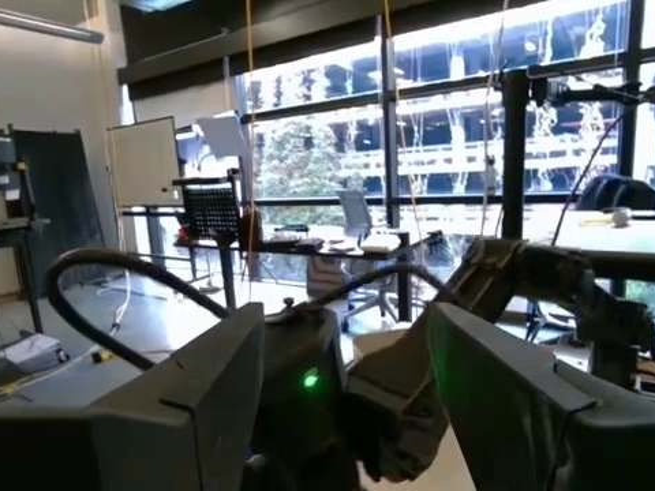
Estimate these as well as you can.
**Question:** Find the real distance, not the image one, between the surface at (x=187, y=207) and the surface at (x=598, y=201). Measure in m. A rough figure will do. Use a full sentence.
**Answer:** Between the surface at (x=187, y=207) and the surface at (x=598, y=201), the distance is 2.5m.

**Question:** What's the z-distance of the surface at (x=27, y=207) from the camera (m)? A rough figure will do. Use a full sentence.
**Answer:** The estimated depth of the surface at (x=27, y=207) from the camera is 3.6m.

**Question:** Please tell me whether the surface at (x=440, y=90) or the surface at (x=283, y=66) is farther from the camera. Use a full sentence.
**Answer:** In terms of distance to the camera, between the surface at (x=440, y=90) and the surface at (x=283, y=66) the larger belongs to the surface at (x=283, y=66).

